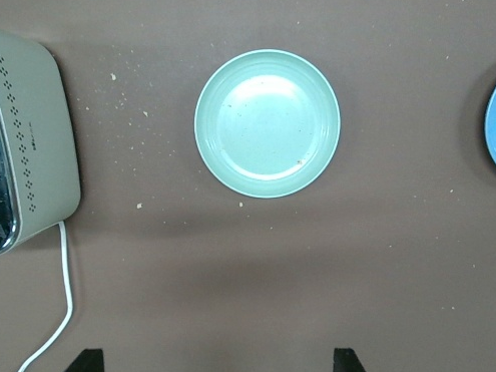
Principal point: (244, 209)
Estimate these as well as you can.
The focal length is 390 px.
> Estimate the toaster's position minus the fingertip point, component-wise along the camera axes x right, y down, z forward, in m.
(-0.238, -0.197, 0.230)
